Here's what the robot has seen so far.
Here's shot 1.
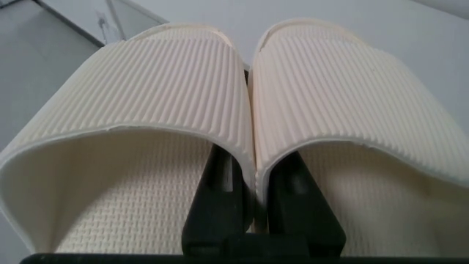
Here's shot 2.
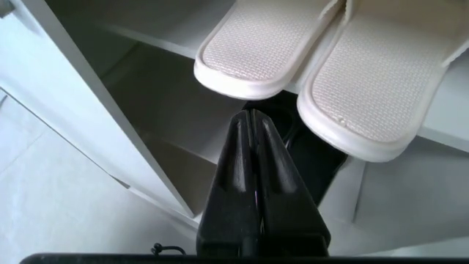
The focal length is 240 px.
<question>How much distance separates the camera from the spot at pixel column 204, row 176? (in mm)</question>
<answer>658 mm.</answer>
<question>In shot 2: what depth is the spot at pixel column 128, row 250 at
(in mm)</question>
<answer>704 mm.</answer>
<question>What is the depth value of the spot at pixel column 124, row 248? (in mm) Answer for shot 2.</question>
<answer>695 mm.</answer>
